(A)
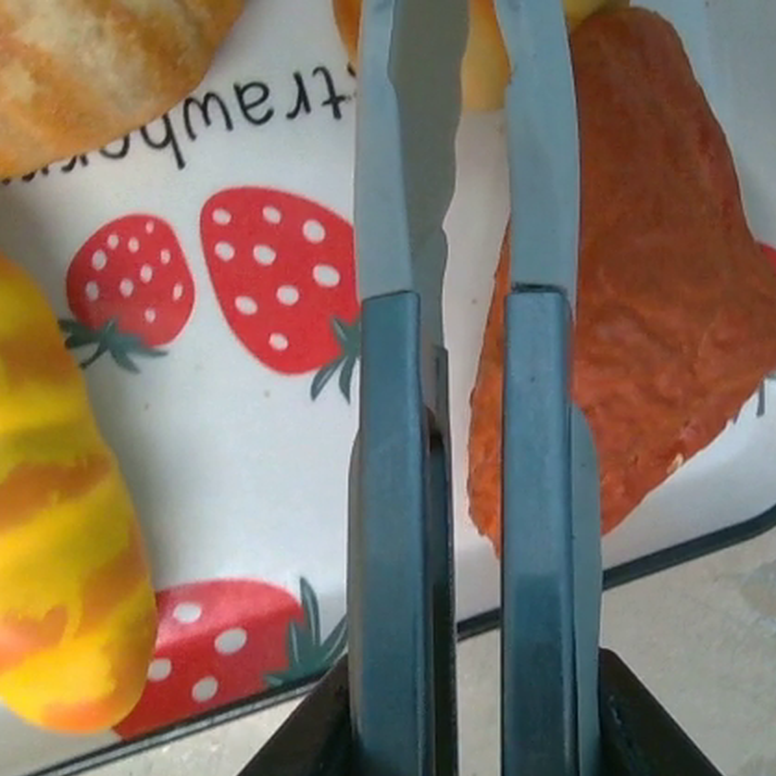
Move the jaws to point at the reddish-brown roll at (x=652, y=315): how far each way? right 4 cm, then up 2 cm
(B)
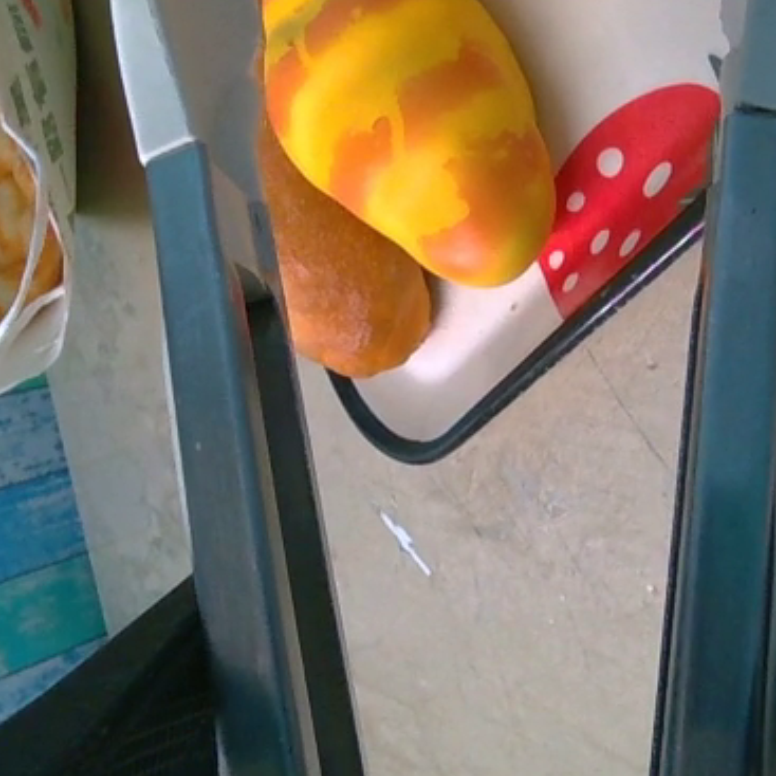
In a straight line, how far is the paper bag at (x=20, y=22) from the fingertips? 35 cm
